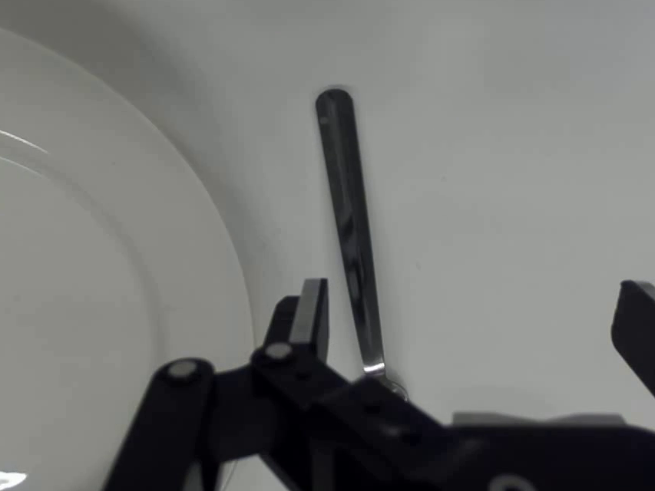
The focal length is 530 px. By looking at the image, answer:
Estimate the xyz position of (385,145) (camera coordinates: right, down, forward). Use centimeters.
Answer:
(2.5, -4.3, 22.1)

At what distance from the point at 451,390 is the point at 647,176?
129 mm

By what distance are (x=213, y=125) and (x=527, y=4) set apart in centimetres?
14.0

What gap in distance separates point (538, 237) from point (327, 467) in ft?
0.546

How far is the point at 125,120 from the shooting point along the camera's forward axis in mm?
198

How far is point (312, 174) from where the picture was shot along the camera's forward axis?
22.4 centimetres

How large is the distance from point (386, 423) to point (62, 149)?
0.177 meters

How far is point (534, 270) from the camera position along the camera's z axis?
0.229 metres

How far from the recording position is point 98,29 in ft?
0.711

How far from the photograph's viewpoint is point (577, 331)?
0.233 m

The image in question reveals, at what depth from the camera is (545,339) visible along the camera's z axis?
0.234 metres

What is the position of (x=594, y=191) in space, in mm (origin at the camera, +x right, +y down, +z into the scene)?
(118, -24, 223)

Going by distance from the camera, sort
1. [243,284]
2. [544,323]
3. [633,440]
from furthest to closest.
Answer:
[544,323] > [243,284] > [633,440]

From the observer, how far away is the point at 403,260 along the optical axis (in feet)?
0.752

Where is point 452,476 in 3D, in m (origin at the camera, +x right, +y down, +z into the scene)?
(0.018, 0.032, 0.073)

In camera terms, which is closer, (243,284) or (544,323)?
(243,284)

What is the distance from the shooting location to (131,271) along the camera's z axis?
0.224 m

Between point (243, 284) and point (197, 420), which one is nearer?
point (197, 420)

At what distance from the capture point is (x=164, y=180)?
0.203 m

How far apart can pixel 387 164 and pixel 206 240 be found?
0.265 feet

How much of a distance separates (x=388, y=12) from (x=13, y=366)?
0.214m

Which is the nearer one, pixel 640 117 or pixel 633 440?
pixel 633 440

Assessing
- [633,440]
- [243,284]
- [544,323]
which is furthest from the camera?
[544,323]
